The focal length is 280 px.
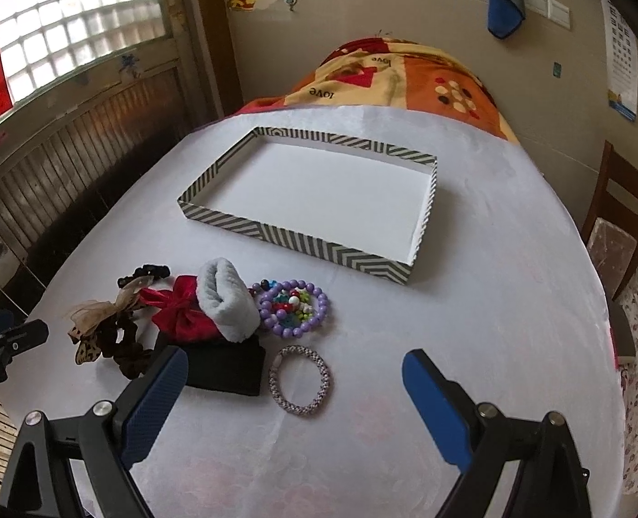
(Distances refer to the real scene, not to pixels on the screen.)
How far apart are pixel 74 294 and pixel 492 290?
1.841 feet

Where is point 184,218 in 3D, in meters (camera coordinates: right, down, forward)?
(-0.201, -0.062, 0.382)

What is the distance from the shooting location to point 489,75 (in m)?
0.553

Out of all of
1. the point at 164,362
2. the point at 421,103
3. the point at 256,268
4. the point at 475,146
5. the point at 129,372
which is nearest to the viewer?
the point at 164,362

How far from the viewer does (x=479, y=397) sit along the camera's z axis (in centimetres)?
20.4

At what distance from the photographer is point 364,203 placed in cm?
38.4

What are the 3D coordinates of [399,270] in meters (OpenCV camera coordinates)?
(0.082, 0.011, 0.275)

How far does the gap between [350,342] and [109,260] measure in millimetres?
359

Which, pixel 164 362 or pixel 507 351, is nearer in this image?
pixel 164 362

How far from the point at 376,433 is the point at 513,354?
6.58 inches

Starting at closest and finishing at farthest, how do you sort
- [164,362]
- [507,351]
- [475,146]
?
[164,362]
[507,351]
[475,146]

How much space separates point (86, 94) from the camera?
1.145 ft

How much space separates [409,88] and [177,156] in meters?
0.544

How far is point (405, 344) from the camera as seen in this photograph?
0.805 feet

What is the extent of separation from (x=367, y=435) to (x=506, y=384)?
5.89 inches

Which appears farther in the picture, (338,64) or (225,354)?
(338,64)

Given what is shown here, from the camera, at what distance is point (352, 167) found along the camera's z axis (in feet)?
1.442

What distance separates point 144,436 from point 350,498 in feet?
0.586

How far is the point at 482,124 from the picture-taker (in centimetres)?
47.1

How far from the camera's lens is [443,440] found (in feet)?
0.225

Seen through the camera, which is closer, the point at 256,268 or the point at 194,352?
the point at 194,352

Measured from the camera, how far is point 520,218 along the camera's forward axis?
369 millimetres

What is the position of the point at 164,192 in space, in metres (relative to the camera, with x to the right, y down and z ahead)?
(-0.276, -0.125, 0.439)
